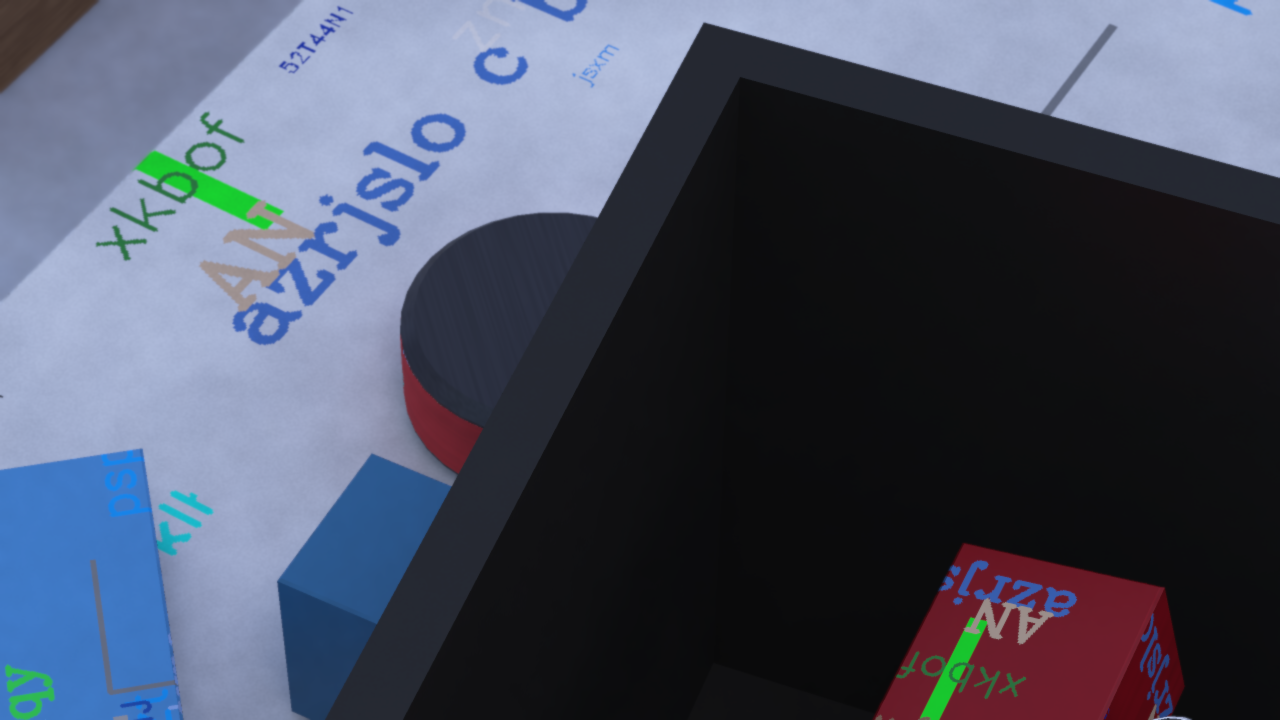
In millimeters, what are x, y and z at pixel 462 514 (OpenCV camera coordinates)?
(-35, 30, 672)

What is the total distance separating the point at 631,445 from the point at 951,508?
0.11 metres

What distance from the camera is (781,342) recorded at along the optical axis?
2.668ft

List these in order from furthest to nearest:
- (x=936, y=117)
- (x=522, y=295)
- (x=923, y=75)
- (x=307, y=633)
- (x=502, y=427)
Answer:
1. (x=923, y=75)
2. (x=522, y=295)
3. (x=307, y=633)
4. (x=936, y=117)
5. (x=502, y=427)

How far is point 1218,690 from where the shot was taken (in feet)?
2.78

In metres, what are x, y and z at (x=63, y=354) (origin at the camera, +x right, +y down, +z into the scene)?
(-0.166, -0.002, 0.991)

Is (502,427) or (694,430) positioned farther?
(694,430)

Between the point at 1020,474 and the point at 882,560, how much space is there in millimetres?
57

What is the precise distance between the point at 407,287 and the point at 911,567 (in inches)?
8.57

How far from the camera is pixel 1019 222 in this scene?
2.477 ft

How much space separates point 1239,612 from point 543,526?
0.21m

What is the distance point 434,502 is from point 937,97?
200mm

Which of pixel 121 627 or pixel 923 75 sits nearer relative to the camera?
pixel 121 627

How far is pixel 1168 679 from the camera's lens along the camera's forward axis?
0.75 meters

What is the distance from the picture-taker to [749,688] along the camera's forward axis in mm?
912

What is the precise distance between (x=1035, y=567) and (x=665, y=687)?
0.15m

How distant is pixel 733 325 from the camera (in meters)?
0.81

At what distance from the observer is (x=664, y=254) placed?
0.73m

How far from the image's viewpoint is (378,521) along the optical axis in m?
0.88

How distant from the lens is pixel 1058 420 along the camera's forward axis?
0.80m

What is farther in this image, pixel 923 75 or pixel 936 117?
pixel 923 75

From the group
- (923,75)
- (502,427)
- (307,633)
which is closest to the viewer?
(502,427)

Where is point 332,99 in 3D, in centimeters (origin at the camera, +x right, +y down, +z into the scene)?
(-9.5, -8.1, 106.2)
